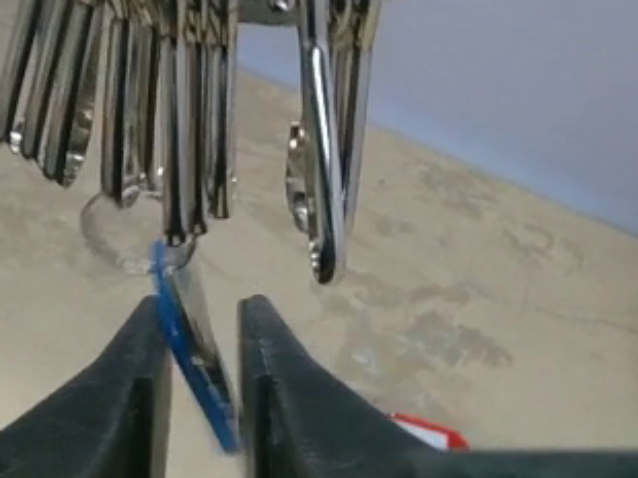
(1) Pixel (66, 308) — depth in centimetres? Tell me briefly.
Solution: Close to 45.5 cm.
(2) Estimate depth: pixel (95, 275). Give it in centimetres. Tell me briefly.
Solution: Depth: 48.1 cm.
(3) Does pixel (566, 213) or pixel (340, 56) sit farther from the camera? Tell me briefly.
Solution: Pixel (566, 213), I'd say.
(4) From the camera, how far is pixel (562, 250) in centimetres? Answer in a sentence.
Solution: Pixel (562, 250) sits about 58.9 cm away.
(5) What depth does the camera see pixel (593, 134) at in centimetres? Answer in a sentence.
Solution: That's 63.6 cm.
